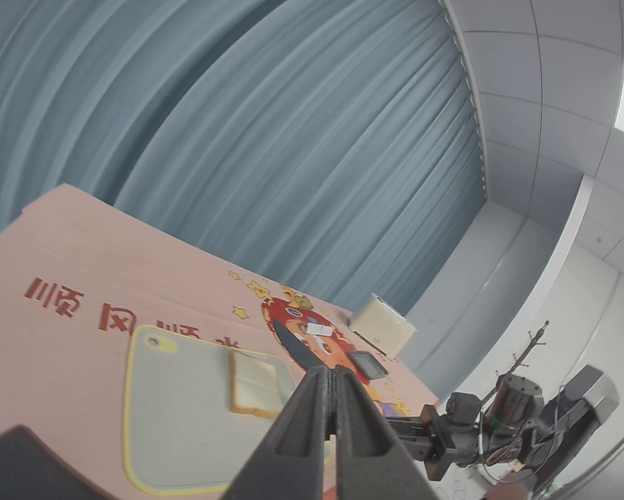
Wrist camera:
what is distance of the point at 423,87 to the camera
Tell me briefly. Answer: Around 49.9 inches.
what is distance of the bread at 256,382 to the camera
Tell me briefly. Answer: Around 10.8 inches.
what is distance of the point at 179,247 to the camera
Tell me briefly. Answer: Around 19.0 inches.
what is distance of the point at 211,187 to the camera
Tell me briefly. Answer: Around 39.6 inches.
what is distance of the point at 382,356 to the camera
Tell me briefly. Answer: Around 30.0 inches.
